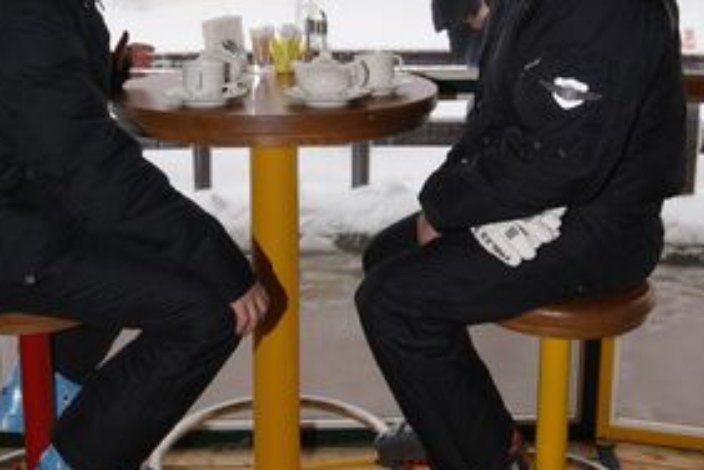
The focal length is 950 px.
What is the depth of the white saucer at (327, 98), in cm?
189.6
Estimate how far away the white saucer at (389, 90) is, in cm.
204.9
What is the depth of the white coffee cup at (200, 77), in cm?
186.2
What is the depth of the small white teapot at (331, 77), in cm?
186.7
